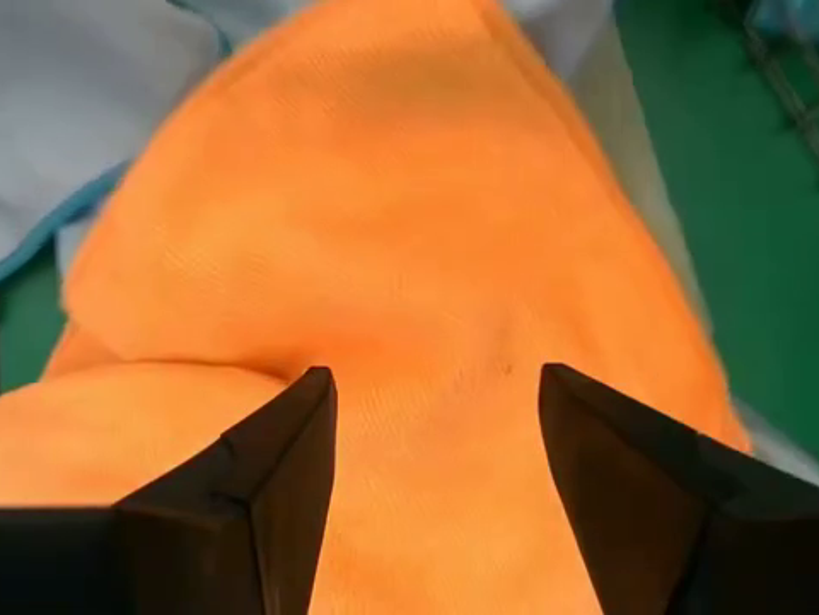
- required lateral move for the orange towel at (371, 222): left
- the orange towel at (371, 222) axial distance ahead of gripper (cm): 6
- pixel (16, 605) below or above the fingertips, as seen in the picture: below
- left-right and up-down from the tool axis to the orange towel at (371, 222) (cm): left: 1; up: 2
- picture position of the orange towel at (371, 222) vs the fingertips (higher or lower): higher
